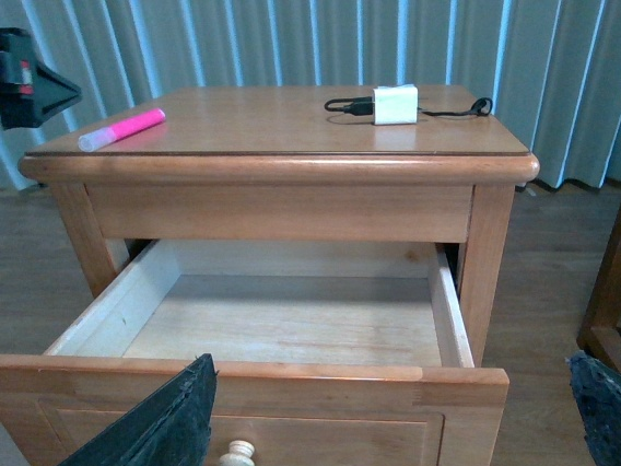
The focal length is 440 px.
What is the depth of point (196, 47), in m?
1.374
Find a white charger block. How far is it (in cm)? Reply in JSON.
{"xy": [395, 103], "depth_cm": 46.3}
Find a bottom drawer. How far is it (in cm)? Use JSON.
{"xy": [361, 399], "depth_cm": 28.8}
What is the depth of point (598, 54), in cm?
136.9
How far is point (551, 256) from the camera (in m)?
1.168
